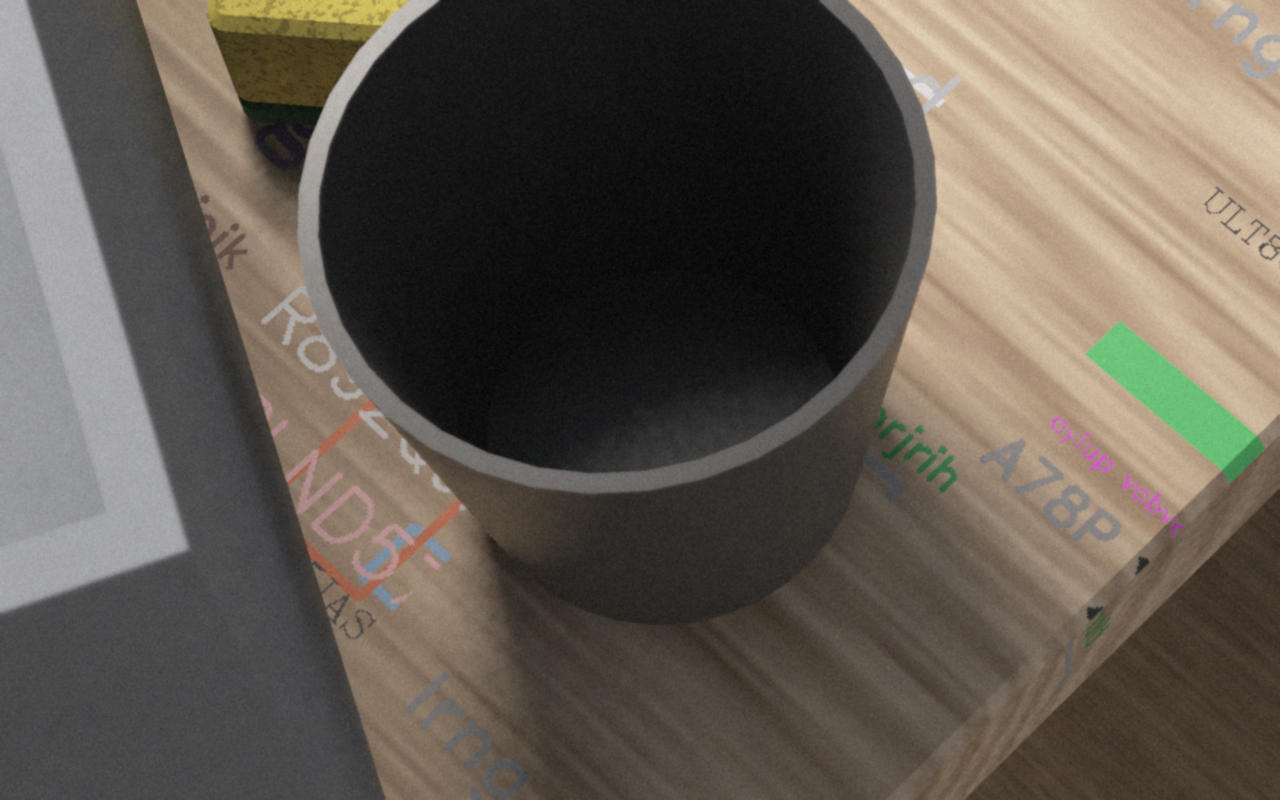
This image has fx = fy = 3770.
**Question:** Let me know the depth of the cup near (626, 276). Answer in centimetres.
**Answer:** 62.3

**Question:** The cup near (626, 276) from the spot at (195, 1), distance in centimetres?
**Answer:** 9.6

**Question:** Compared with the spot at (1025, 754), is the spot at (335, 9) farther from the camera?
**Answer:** no

